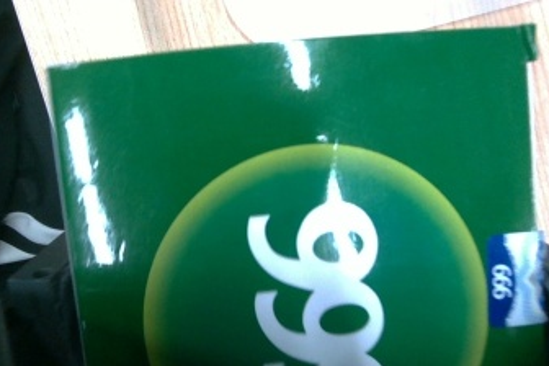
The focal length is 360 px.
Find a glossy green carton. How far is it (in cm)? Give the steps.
Location: (298, 174)
Edges: (67, 222), (532, 208)
Apparent size = √((532 − 67)² + (222 − 208)²) = 465 px
Real size ≈ 7.3 cm
Depth = focal length × real size ÷ apparent size = 360 × 7.3 ÷ 465 = 5.7 cm
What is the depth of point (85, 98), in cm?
5.3
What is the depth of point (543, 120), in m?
0.137
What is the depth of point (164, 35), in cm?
12.8
